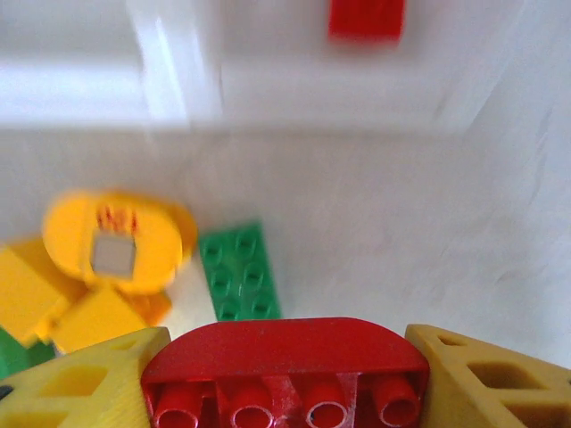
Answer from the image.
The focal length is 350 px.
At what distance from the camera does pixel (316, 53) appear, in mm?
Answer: 174
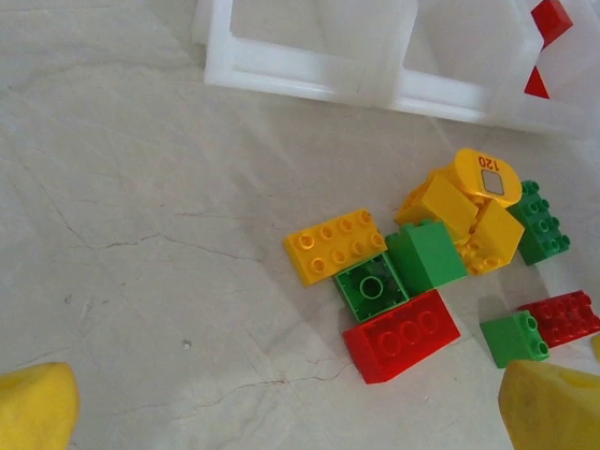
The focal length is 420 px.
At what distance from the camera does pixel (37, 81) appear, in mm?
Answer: 232
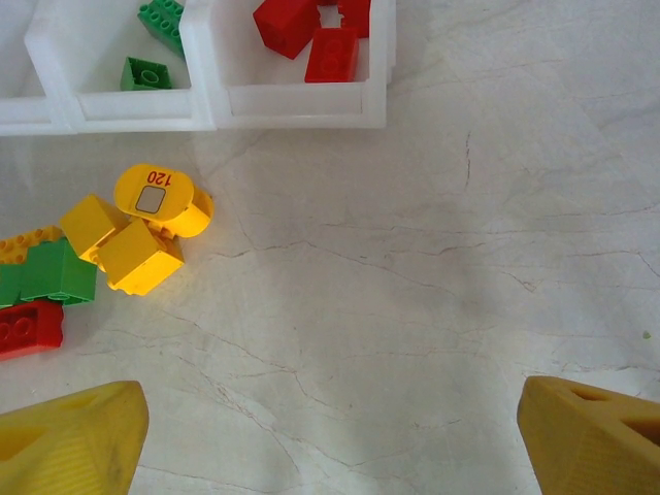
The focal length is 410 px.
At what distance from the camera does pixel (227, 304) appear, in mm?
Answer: 275
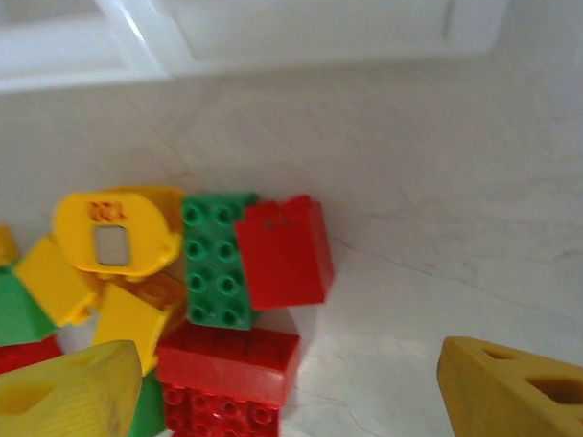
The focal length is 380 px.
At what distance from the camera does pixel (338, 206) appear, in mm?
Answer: 176
